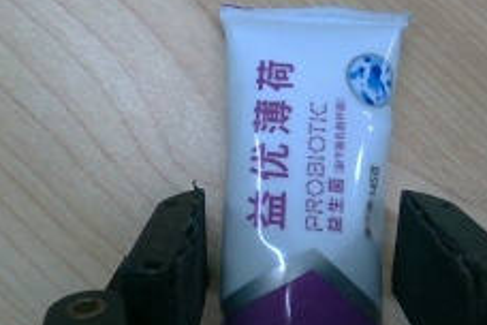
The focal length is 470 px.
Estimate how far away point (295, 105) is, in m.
0.101
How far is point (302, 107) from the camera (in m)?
0.101
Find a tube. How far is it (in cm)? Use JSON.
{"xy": [310, 54], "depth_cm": 10.5}
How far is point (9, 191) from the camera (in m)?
0.113
